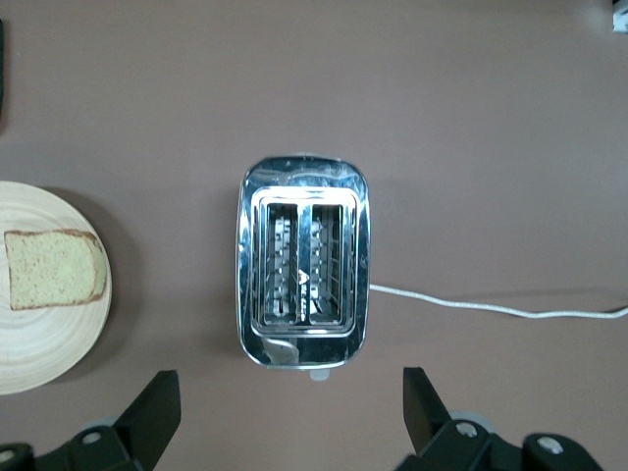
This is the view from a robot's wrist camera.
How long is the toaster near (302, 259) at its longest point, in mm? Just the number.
244

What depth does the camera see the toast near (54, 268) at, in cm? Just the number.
54.1

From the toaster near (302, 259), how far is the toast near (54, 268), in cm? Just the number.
37.6

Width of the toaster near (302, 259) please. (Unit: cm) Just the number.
15.5

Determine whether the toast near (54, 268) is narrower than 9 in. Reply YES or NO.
YES

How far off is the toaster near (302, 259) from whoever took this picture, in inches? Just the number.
17.2

